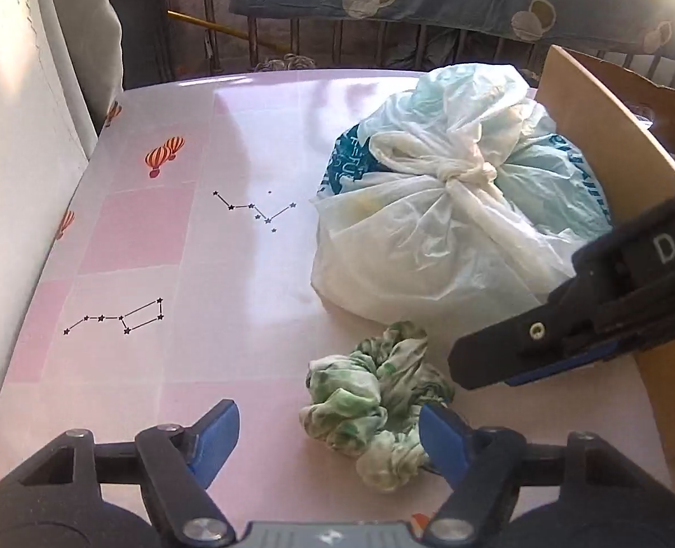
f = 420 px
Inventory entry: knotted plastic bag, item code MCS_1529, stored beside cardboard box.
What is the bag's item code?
The bag's item code is MCS_1529.
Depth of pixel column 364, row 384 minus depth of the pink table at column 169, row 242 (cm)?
Around -11.4cm.
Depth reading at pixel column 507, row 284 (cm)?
Around 20.9cm.
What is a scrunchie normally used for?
Tying back hair
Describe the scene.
A pink and white surface printed with constellations and hot air balloons holds a knotted plastic bag and a crumpled green and white fabric item. A cardboard box stands on the right, and pale fabric hangs on the left. Black and blue gripper parts are visible in the foreground.
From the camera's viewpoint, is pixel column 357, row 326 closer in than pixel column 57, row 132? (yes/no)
Yes.
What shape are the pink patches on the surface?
Rectangular
